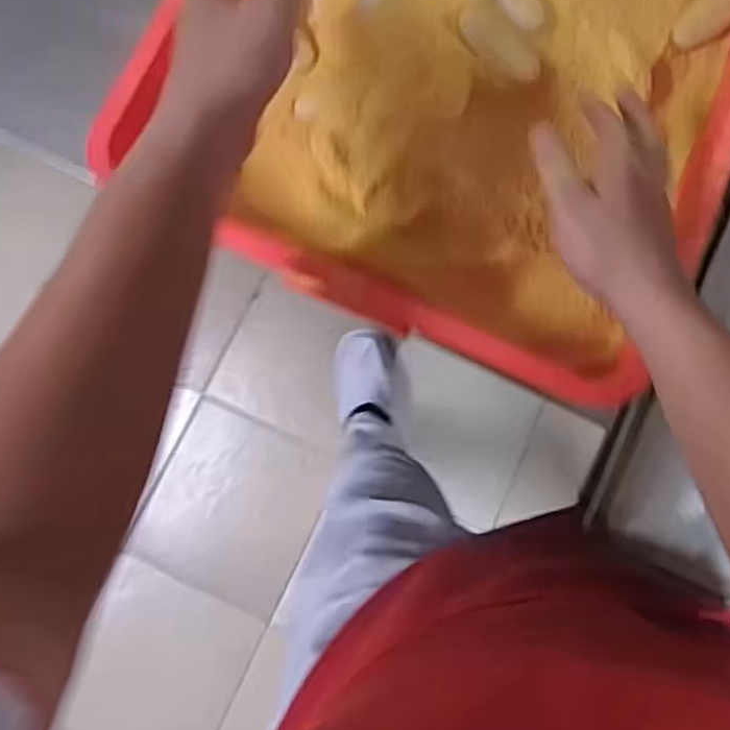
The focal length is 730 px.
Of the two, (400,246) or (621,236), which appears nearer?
(621,236)

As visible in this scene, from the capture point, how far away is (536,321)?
1.768 ft

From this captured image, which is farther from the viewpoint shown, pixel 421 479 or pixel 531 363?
pixel 421 479

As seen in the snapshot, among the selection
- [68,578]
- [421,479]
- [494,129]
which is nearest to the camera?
[68,578]

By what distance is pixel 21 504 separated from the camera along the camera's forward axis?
0.358 metres

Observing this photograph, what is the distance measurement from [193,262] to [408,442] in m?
1.032

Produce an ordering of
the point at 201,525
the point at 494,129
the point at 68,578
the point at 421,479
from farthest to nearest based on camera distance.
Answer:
the point at 201,525 > the point at 421,479 > the point at 494,129 > the point at 68,578

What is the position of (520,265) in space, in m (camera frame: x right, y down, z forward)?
(0.120, -0.077, 0.535)

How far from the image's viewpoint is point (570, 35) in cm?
50.9

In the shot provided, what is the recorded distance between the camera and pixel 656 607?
0.420 meters

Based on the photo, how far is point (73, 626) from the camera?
38.1cm

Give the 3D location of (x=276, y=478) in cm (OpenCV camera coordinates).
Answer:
(-15.7, 20.4, 155.3)

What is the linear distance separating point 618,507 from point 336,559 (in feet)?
0.822

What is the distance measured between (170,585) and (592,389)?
47.47 inches

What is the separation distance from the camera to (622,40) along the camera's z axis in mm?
512

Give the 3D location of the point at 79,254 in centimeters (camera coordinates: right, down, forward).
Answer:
(-13.2, -5.7, 37.0)

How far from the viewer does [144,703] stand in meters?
1.506

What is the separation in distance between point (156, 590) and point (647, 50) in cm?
132.8

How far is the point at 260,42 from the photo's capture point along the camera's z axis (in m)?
0.383

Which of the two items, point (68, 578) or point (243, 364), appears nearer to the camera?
point (68, 578)

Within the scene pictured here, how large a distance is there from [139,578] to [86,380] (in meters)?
1.230

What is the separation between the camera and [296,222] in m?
0.562

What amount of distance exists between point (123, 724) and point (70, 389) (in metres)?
1.302
